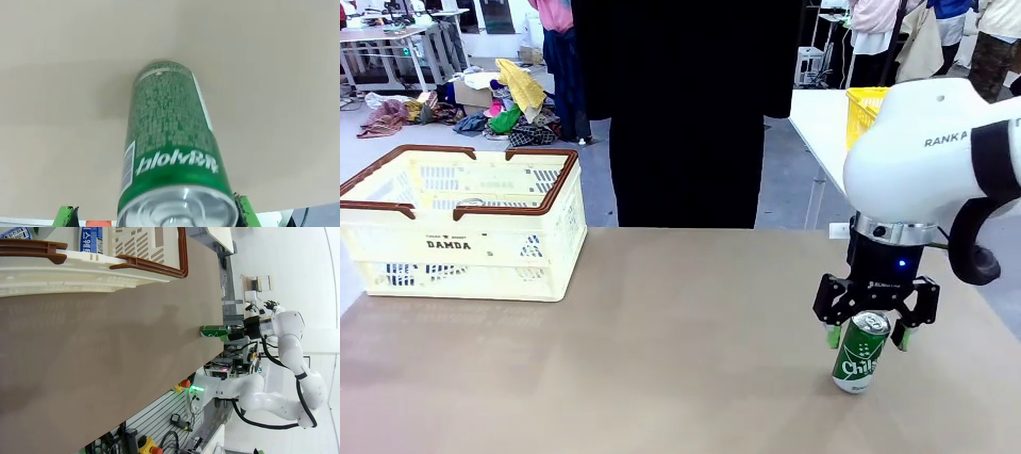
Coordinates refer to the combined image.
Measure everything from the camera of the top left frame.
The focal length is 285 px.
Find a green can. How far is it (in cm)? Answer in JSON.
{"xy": [172, 165], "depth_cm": 11.1}
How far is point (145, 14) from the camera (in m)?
0.193
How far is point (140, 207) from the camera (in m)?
0.108
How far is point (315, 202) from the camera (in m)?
0.318
